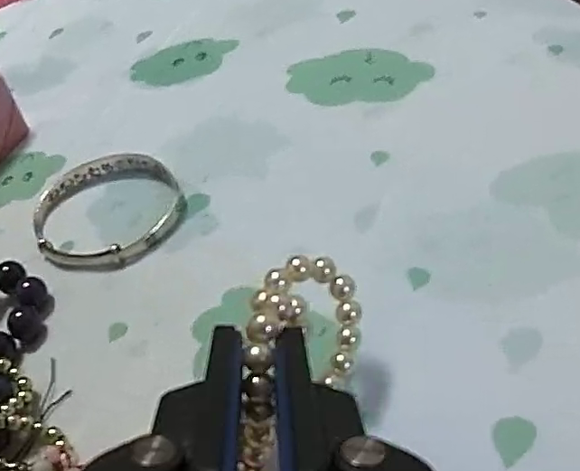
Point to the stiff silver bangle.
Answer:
(110, 223)

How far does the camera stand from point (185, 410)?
91mm

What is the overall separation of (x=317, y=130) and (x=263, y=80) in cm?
5.4

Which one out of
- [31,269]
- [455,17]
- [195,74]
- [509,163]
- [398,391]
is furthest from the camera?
[195,74]

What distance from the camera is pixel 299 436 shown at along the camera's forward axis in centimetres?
8.3

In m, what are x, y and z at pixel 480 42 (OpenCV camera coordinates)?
(0.095, -0.093, 0.250)

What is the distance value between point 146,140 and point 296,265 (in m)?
0.149

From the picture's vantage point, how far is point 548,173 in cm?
18.6

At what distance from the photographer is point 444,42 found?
25.7 centimetres

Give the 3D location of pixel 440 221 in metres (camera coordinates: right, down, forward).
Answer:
(0.052, -0.005, 0.187)

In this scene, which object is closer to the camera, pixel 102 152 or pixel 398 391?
pixel 398 391

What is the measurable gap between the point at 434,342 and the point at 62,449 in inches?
4.62

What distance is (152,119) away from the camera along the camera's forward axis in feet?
0.889

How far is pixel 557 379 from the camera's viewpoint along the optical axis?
0.135 m

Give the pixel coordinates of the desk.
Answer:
(449, 174)

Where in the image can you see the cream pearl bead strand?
(314,311)

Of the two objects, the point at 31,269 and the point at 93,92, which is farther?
the point at 93,92

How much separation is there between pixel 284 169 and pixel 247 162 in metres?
0.018

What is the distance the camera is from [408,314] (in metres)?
0.166

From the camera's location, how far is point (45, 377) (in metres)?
0.178
